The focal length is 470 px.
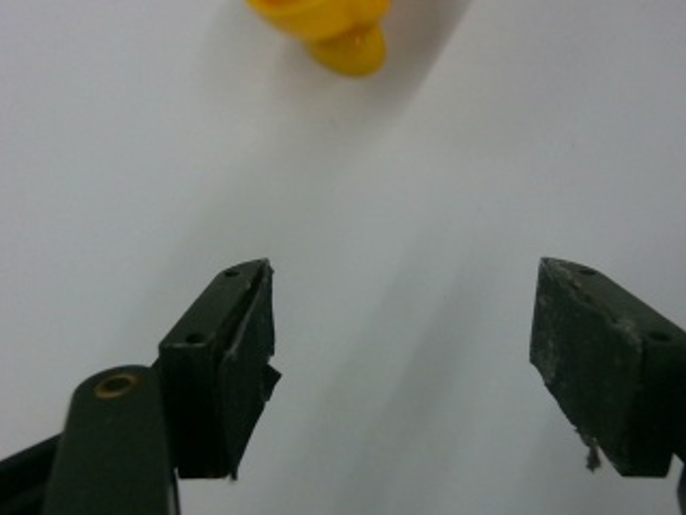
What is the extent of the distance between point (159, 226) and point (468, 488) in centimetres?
17.0

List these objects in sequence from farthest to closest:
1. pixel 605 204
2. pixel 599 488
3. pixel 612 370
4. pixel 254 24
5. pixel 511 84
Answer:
1. pixel 254 24
2. pixel 511 84
3. pixel 605 204
4. pixel 599 488
5. pixel 612 370

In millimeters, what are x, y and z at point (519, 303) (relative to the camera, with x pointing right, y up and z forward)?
(69, -18, 177)

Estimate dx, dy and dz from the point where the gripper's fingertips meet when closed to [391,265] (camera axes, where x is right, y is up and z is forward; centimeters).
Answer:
(0.5, 0.4, 7.9)

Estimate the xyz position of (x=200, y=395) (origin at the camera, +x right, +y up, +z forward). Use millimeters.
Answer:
(-21, -21, 70)

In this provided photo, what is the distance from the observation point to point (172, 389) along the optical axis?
0.071m

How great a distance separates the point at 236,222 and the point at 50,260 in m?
0.091

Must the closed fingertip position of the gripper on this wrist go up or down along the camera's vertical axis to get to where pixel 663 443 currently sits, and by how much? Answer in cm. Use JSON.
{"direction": "down", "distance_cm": 2.1}

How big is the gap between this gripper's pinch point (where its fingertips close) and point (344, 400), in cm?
8.2

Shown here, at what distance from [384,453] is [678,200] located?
152mm

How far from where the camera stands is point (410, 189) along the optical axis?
202 millimetres

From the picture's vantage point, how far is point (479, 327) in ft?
0.581

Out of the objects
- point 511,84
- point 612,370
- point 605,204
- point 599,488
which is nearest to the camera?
point 612,370

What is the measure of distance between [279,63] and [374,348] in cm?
15.1

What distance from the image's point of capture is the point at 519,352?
0.171 metres

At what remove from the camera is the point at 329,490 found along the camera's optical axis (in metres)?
0.169

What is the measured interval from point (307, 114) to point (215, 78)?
55 millimetres

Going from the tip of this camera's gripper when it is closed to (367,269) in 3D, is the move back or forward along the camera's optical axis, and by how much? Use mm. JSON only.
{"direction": "forward", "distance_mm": 81}

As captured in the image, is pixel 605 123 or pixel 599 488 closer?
pixel 599 488

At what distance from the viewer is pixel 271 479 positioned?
0.174m

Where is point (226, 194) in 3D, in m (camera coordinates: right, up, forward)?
(-0.054, 0.029, 0.218)

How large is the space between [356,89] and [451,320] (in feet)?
0.394

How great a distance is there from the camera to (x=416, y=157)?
8.12 inches

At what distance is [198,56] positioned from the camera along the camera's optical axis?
0.245m

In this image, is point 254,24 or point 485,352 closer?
point 485,352

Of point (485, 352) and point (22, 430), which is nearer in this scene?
point (485, 352)

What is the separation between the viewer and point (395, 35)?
0.231 meters
